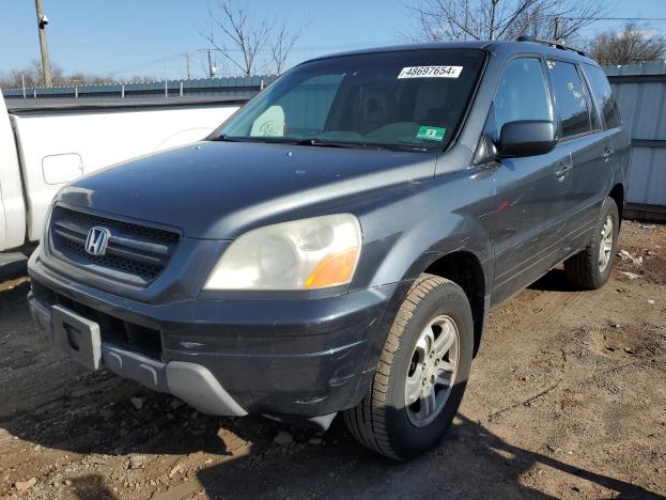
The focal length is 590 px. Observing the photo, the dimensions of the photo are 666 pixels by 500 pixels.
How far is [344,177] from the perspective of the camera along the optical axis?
247 centimetres

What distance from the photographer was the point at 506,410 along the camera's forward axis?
10.6 feet

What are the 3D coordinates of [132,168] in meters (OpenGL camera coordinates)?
(-1.00, 0.41, -2.94)

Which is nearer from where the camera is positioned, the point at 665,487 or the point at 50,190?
the point at 665,487

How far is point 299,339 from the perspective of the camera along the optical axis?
2099 millimetres

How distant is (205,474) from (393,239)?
4.52 ft

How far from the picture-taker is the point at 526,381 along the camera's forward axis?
11.8ft

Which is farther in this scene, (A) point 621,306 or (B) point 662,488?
(A) point 621,306

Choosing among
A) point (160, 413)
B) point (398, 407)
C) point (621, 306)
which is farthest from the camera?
point (621, 306)

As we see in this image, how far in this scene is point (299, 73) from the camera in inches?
155

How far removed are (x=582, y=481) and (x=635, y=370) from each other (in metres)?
1.40

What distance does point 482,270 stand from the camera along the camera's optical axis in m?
2.96

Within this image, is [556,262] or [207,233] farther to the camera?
[556,262]

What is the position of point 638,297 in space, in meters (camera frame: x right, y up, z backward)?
(2.71, -0.42, -5.22)

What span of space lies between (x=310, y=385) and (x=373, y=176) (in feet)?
3.03

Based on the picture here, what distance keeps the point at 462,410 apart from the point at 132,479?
1.72m

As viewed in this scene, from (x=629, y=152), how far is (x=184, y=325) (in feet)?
15.0

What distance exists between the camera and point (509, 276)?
11.0ft

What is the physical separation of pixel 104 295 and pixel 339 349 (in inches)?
38.4

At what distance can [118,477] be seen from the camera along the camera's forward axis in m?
2.67

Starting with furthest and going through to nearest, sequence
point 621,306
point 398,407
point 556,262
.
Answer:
point 621,306 > point 556,262 > point 398,407

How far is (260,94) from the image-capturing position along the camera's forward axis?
4007 mm

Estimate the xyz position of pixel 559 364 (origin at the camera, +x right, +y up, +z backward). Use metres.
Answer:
(1.47, -0.75, -3.82)
